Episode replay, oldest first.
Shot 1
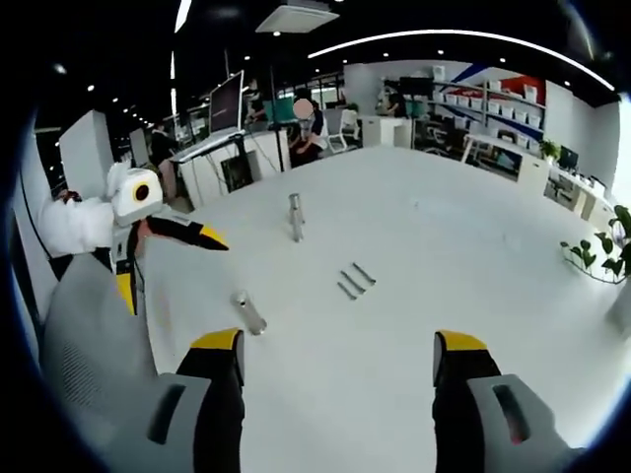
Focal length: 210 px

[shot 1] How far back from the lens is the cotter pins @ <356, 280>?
I'd estimate 0.292 metres.
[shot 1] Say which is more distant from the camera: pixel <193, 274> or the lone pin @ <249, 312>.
Looks like pixel <193, 274>.
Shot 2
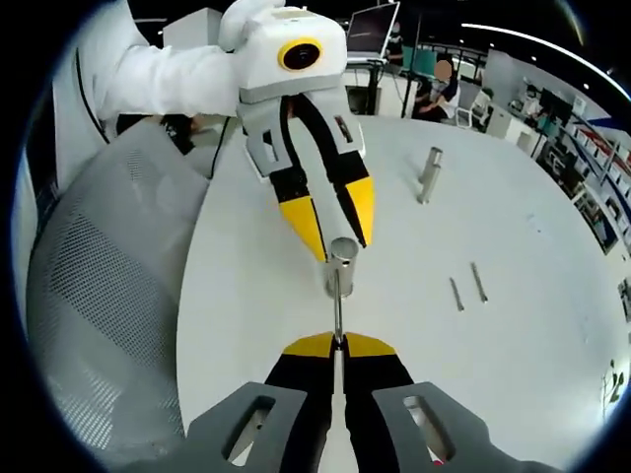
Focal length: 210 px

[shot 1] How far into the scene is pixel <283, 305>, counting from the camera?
Roughly 0.263 metres from the viewpoint.
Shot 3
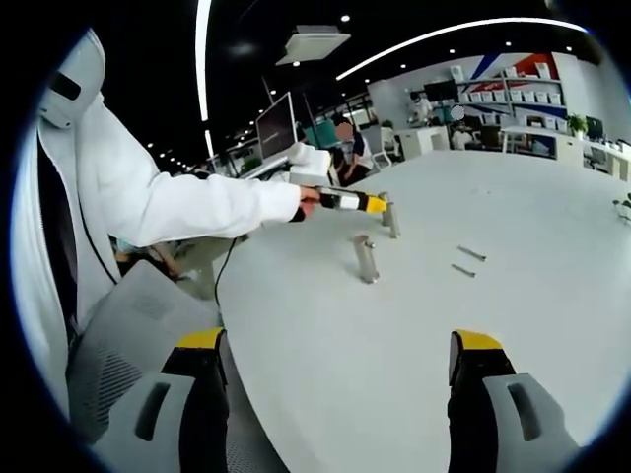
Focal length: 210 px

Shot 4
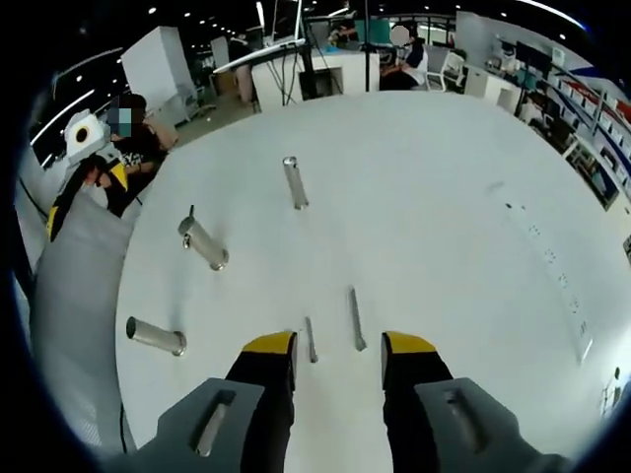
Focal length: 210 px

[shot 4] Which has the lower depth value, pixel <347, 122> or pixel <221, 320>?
Looks like pixel <221, 320>.
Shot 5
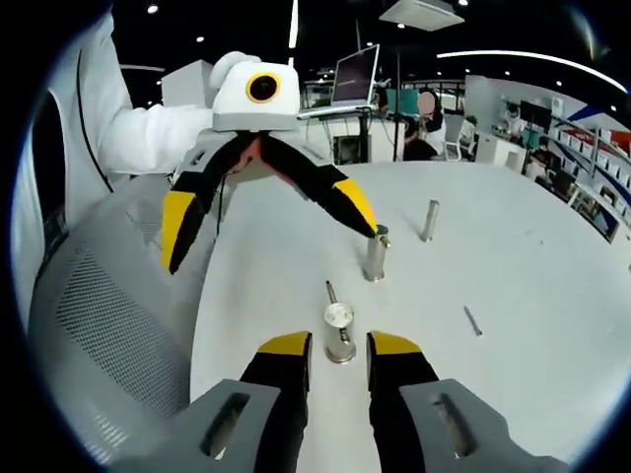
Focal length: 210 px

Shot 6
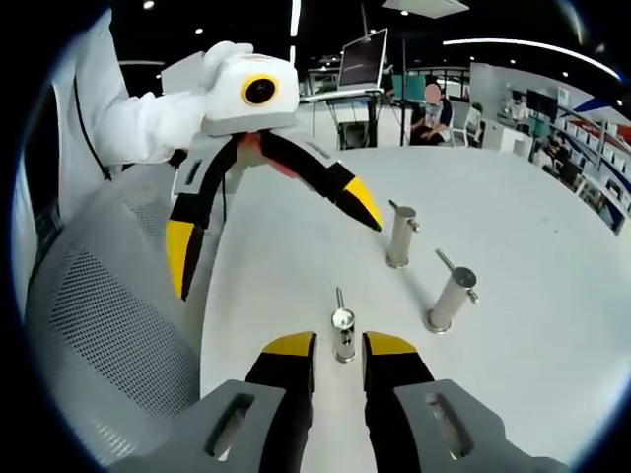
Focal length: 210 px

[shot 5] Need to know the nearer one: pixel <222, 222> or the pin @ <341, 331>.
The pin @ <341, 331> is the nearer one.
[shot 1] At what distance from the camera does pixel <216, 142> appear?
Its depth is about 0.579 metres.
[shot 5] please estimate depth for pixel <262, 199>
Looks like 0.433 metres.
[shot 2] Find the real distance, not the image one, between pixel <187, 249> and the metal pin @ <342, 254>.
Roughly 0.227 metres in a straight line.
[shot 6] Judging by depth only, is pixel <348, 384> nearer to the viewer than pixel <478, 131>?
yes
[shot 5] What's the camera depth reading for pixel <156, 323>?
Depth: 0.165 metres.
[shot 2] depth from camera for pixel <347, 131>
Close to 0.140 metres.
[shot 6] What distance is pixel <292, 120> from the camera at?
It's about 0.163 metres away.
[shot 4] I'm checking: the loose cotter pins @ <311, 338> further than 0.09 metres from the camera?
yes
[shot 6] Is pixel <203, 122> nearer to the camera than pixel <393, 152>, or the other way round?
I'd say pixel <203, 122>.
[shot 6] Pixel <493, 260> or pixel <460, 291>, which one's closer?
Pixel <460, 291> is nearer the lens.
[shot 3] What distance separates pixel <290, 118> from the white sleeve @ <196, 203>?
About 0.602 metres apart.
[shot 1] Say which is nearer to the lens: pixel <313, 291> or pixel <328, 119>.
Pixel <313, 291>, by the look of it.
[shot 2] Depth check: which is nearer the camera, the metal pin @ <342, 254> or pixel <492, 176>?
That would be the metal pin @ <342, 254>.
